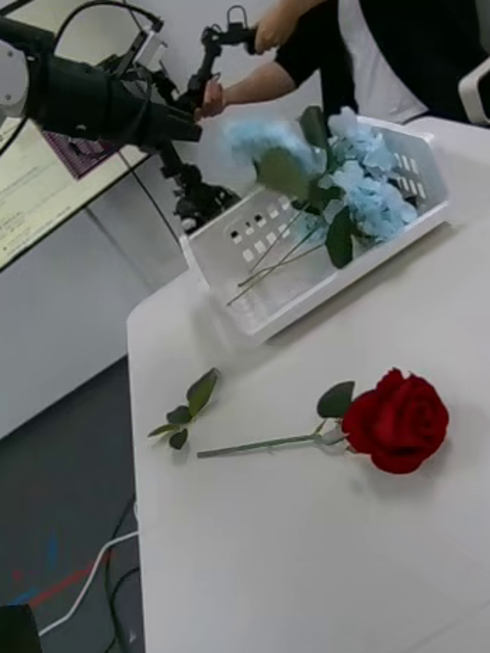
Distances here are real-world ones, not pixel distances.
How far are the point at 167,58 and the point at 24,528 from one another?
1.995 meters

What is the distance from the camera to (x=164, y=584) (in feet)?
1.792

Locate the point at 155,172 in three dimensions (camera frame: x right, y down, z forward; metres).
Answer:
(-0.387, -0.668, 2.436)

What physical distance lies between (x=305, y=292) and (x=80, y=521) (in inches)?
63.82

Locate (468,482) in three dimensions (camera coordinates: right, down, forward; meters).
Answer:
(0.186, 0.130, 0.447)

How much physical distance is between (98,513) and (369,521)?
175.8cm

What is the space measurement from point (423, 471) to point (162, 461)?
0.351 metres

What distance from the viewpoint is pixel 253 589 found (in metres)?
0.485

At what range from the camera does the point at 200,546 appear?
0.559m

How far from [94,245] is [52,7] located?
92.4 cm

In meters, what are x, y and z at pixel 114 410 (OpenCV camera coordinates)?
(-0.596, 0.388, 2.545)

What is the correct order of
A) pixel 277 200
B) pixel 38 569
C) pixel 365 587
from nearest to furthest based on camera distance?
pixel 365 587, pixel 277 200, pixel 38 569

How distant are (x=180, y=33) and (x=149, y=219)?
768 millimetres

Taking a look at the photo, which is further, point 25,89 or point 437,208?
point 437,208

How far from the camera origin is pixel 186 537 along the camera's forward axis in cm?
58.1

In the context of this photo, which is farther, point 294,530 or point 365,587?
point 294,530

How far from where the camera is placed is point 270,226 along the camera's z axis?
0.956 m

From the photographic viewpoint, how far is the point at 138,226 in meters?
2.524

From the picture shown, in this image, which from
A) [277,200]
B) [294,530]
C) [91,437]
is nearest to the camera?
[294,530]

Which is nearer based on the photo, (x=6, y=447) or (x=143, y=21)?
(x=143, y=21)

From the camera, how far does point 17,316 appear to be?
2607 mm

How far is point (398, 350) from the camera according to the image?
0.620 meters

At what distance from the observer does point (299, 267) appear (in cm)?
87.6
